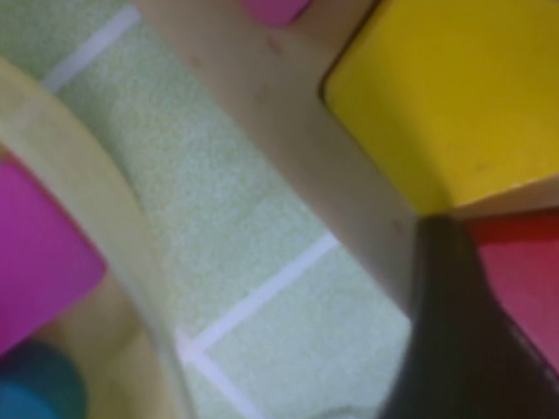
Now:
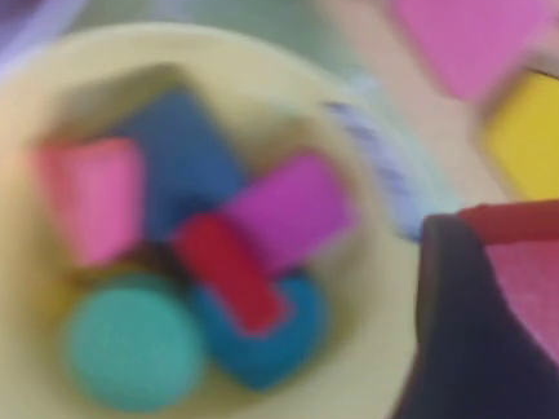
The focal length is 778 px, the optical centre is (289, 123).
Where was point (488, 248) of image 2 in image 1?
on the gripper
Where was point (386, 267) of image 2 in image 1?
[136, 334]
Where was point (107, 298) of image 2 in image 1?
out of view
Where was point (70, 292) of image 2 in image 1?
out of view
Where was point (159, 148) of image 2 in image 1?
out of view
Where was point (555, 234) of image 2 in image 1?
moved
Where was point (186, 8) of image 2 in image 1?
out of view
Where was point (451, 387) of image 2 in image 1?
on the gripper
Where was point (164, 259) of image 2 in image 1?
out of view
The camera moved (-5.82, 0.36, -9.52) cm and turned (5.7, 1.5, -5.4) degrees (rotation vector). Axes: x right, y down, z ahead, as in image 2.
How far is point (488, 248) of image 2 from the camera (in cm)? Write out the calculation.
Match in image 1: it moves with the camera, so can't triangulate
Depth ≈ 10.1 cm
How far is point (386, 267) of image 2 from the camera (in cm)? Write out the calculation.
Match in image 1: (136, 334)
Lens distortion: small
Corrected for the turn = (136, 334) rotated by (-5.7, -1.5, 5.4) degrees = (86, 404)
Shift in x = 86 - 386 = -300 px
Pixels from centre = 86 - 289 = -203 px
Depth = (focal length × move right - pixels from centre × move ahead) / shift = (778 × (-5.82) - (-203) × (-9.52)) / (-300) = (-4527.96 - 1932.56) / (-300) = -6460.52 / (-300) = 21.5 cm
